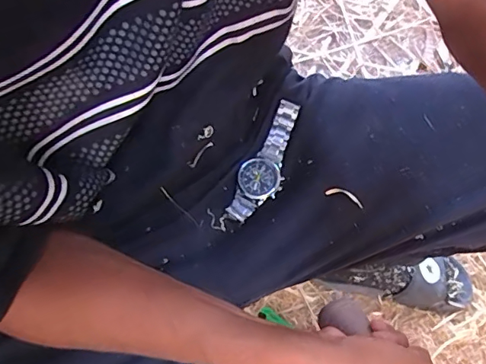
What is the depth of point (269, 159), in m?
0.428
